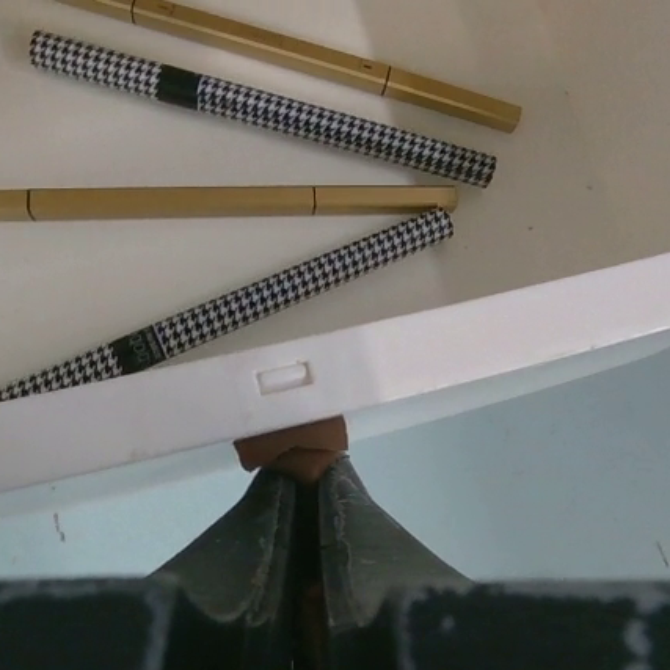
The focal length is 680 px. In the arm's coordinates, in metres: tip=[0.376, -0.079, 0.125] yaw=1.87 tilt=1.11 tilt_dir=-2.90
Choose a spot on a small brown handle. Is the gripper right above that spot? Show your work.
Small brown handle: at (287, 452)
Spot straight below the gripper: (308, 459)
Error right in the image ≈ -0.006 m
Error up in the image ≈ -0.001 m
Image right, in the arm's axes = (cos(yaw), sin(yaw)) = (cos(1.87), sin(1.87)) = (-0.295, 0.956)
Image up, in the arm's axes = (-sin(yaw), cos(yaw)) = (-0.956, -0.295)
Move = error right · image right + error up · image up = -0.006 · (-0.295, 0.956) + (-0.001) · (-0.956, -0.295) = (0.003, -0.005) m
New position = tip + move = (0.376, -0.079) + (0.003, -0.005) = (0.379, -0.084) m
Length of the move = √(0.003² + (-0.005)²) = 0.006 m
Lined up (within 0.02 m)? 0.006 < 0.02, so yes
